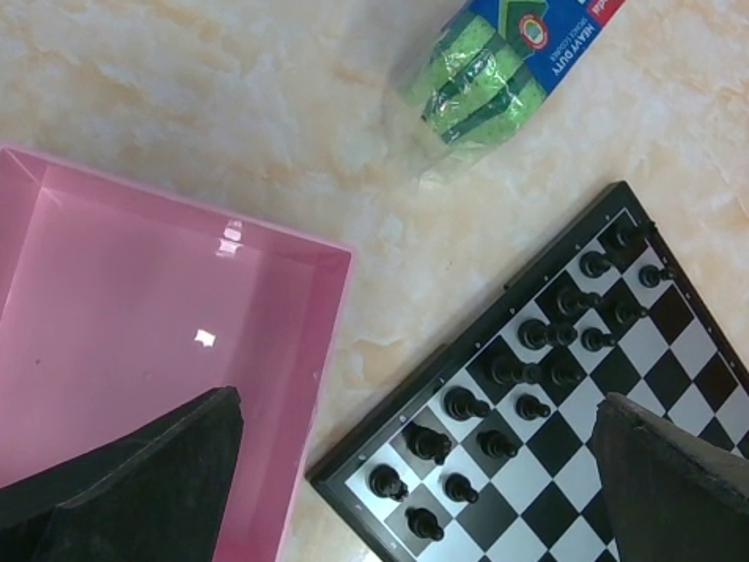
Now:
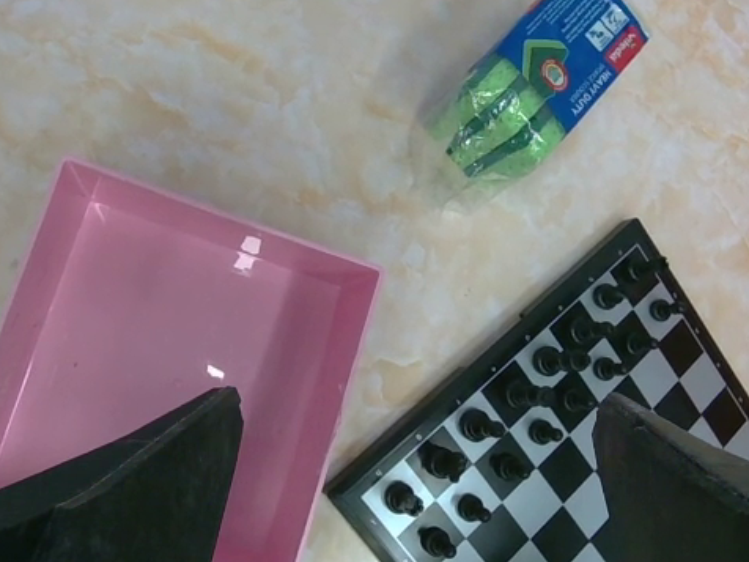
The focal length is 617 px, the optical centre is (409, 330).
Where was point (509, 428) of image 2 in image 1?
[495, 406]
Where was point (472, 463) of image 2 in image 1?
[458, 442]
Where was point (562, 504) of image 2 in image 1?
[552, 479]
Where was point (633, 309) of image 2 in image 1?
[621, 276]
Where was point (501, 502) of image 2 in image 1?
[489, 481]
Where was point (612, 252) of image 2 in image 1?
[599, 218]
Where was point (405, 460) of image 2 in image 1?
[389, 442]
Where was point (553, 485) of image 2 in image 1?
[541, 460]
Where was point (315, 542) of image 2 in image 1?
[300, 528]
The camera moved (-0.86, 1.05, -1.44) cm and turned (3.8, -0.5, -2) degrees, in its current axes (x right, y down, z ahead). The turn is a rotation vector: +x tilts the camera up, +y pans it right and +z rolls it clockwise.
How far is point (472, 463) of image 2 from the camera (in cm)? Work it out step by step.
Match in image 1: (458, 442)
Lens distortion: small
Without the rotation = (458, 442) rotated by (-3.8, 0.5, 2) degrees = (459, 487)
Shift in y = 487 − 463 = 24 px
Pixels from centre = 487 − 330 = 157 px
Depth = (focal length × move down − pixels from centre × move ahead) ÷ shift = (617 × 1.05 − 157 × (-1.44)) ÷ 24 = (647.85 − (-226.08)) ÷ 24 = 873.93 ÷ 24 = 36.4 cm
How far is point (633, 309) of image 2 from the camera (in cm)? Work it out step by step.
Match in image 1: (621, 276)
Lens distortion: small
Without the rotation = (621, 276) rotated by (-3.8, 0.5, 2) degrees = (627, 324)
Shift in y = 324 − 309 = 15 px
Pixels from centre = 324 − 330 = -6 px
Depth = (focal length × move down − pixels from centre × move ahead) ÷ shift = (617 × 1.05 − (-6) × (-1.44)) ÷ 15 = (647.85 − 8.64) ÷ 15 = 639.21 ÷ 15 = 42.6 cm
